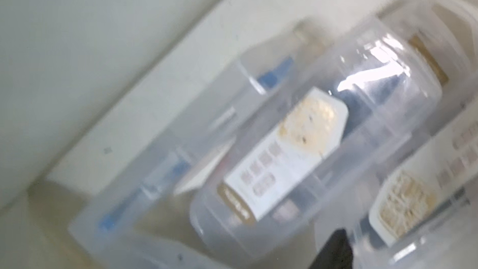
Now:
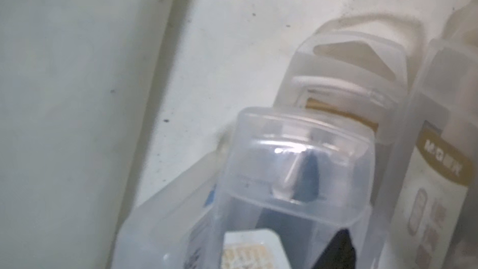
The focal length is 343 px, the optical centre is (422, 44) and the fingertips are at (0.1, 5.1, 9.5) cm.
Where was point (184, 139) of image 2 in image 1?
[256, 2]
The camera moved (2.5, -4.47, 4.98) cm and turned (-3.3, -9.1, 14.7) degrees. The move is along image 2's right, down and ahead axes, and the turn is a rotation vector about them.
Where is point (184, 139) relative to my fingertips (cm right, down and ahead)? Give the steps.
Same point in image 1: (256, 2)
Lens distortion: small, but non-square pixels can throw off triangulation
Estimated depth ~ 13.0 cm
Right of the camera ~ -9.1 cm
Down from the camera ~ 3.4 cm
Offset = (right, down, depth) - fingertips = (-9.1, 3.4, 13.0) - (0.1, 5.1, 9.5) = (-9.2, -1.7, 3.5) cm
Would closing now pinch that exact spot? no
